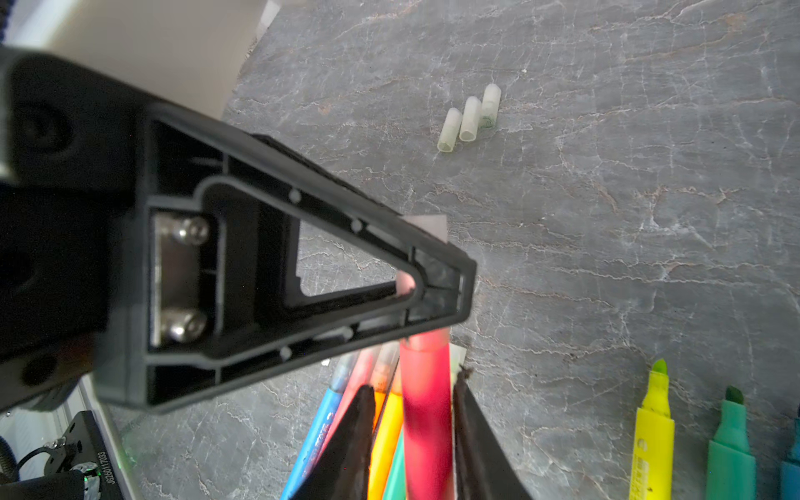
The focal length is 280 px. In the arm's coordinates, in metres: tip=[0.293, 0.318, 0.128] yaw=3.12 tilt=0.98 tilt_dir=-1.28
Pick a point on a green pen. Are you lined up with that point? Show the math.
Green pen: at (731, 462)
Spot straight below the gripper: (407, 401)
Gap right in the image ≈ 0.113 m
Gap up in the image ≈ -0.029 m
Image right, in the arm's axes = (cos(yaw), sin(yaw)) = (cos(3.12), sin(3.12)) = (-1.000, 0.022)
Image up, in the arm's axes = (-sin(yaw), cos(yaw)) = (-0.022, -1.000)
Move = gap right · image right + gap up · image up = 0.113 · (-1.000, 0.022) + (-0.029) · (-0.022, -1.000) = (-0.112, 0.031) m
Target = tip + move = (0.293, 0.318) + (-0.112, 0.031) = (0.181, 0.349) m
Distance to move = √((-0.112)² + 0.031²) = 0.116 m
Lined up (within 0.02 m)? 0.116 ≥ 0.02, so no
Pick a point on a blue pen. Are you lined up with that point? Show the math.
Blue pen: at (321, 426)
Spot straight below the gripper: (407, 401)
Gap right in the image ≈ -0.121 m
Gap up in the image ≈ -0.022 m
Image right, in the arm's axes = (cos(yaw), sin(yaw)) = (cos(3.12), sin(3.12)) = (-1.000, 0.022)
Image up, in the arm's axes = (-sin(yaw), cos(yaw)) = (-0.022, -1.000)
Move = gap right · image right + gap up · image up = -0.121 · (-1.000, 0.022) + (-0.022) · (-0.022, -1.000) = (0.121, 0.019) m
Target = tip + move = (0.293, 0.318) + (0.121, 0.019) = (0.414, 0.337) m
Distance to move = √(0.121² + 0.019²) = 0.122 m
Lined up (within 0.02 m)? 0.122 ≥ 0.02, so no
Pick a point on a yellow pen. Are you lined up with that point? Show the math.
Yellow pen: at (654, 436)
Spot straight below the gripper: (407, 401)
Gap right in the image ≈ 0.085 m
Gap up in the image ≈ -0.019 m
Image right, in the arm's axes = (cos(yaw), sin(yaw)) = (cos(3.12), sin(3.12)) = (-1.000, 0.022)
Image up, in the arm's axes = (-sin(yaw), cos(yaw)) = (-0.022, -1.000)
Move = gap right · image right + gap up · image up = 0.085 · (-1.000, 0.022) + (-0.019) · (-0.022, -1.000) = (-0.085, 0.021) m
Target = tip + move = (0.293, 0.318) + (-0.085, 0.021) = (0.208, 0.339) m
Distance to move = √((-0.085)² + 0.021²) = 0.088 m
Lined up (within 0.02 m)? 0.088 ≥ 0.02, so no
